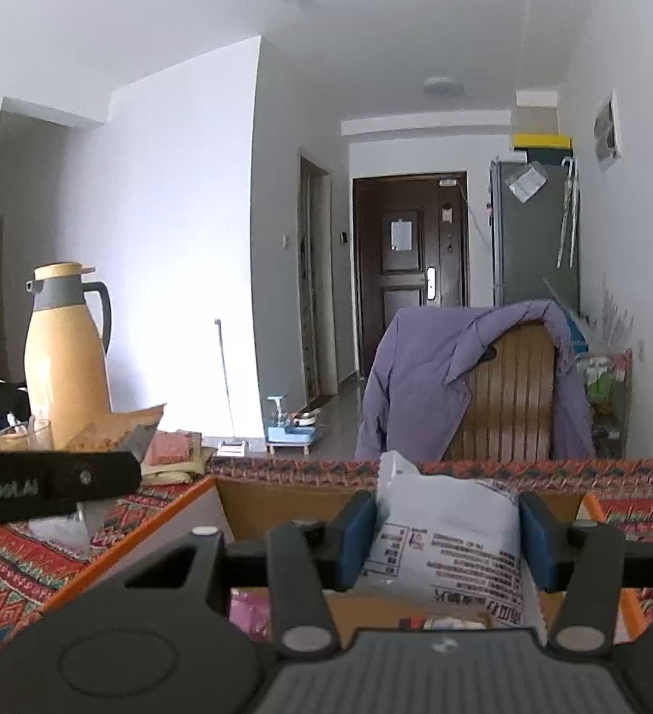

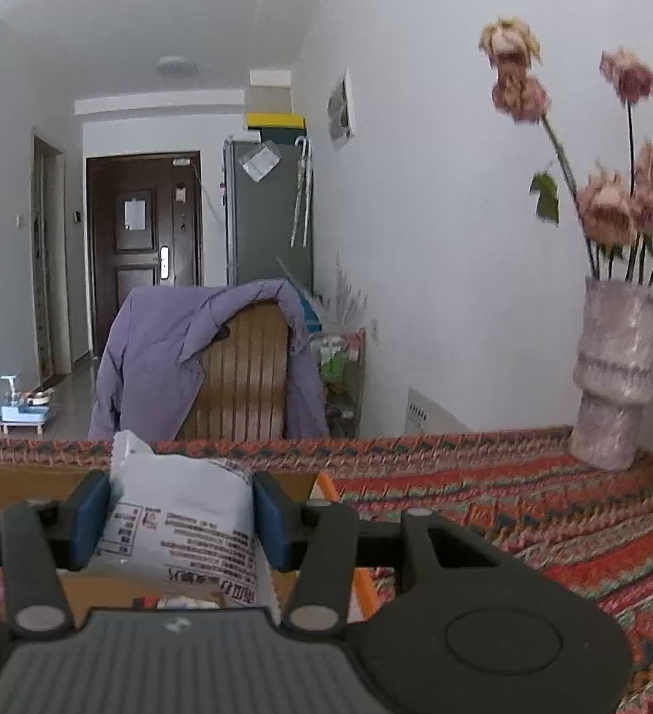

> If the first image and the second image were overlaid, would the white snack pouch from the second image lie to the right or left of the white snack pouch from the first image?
left
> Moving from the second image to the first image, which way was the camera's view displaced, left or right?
left
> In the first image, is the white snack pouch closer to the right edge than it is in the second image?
yes
